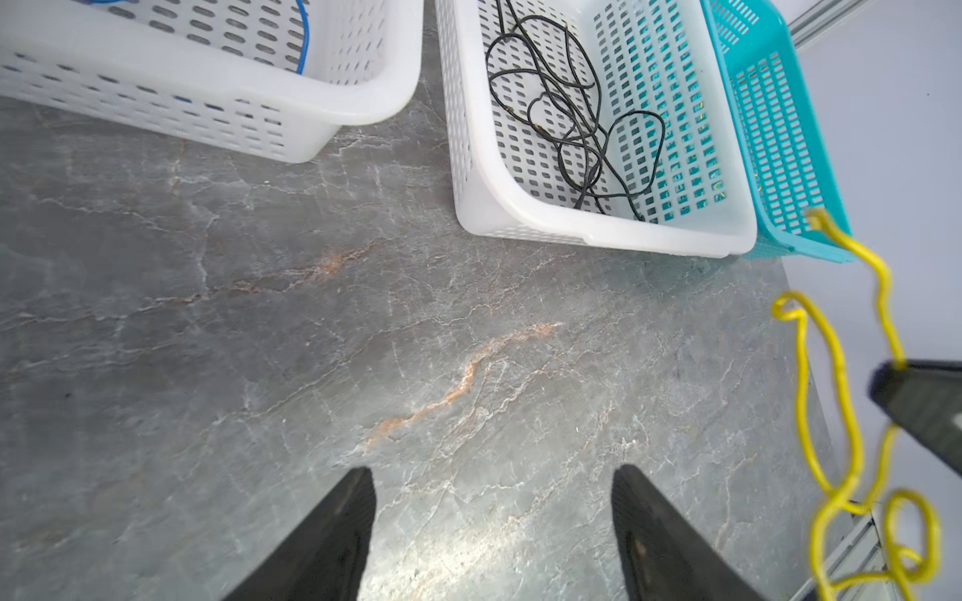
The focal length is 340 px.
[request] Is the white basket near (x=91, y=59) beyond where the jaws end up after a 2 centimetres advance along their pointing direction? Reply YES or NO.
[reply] YES.
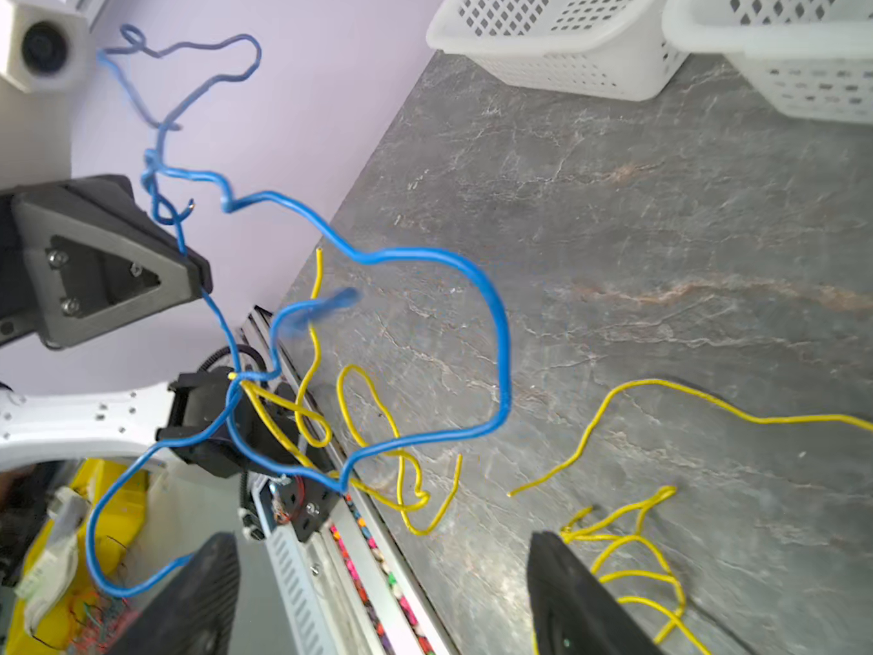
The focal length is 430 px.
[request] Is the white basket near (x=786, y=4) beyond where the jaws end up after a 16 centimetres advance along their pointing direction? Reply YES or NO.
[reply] YES.
